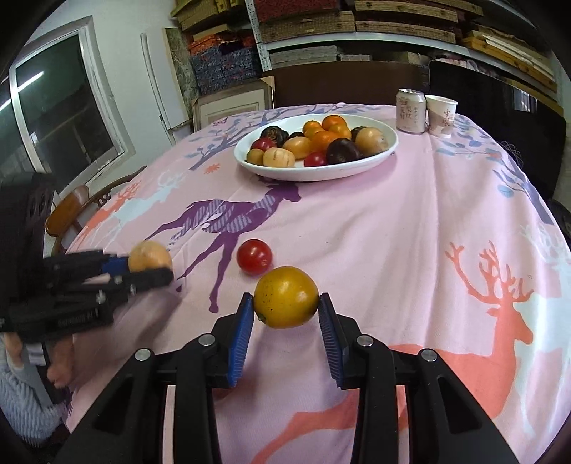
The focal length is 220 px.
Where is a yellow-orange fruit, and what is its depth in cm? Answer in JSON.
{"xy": [286, 297], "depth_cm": 11.4}
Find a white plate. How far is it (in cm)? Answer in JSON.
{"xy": [357, 170], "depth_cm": 23.6}
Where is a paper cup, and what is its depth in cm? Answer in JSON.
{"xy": [441, 116], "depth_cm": 29.8}
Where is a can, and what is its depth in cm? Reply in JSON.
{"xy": [411, 111], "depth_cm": 32.1}
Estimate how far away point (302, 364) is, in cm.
12.7
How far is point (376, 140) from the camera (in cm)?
22.3
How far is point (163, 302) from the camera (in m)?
0.18
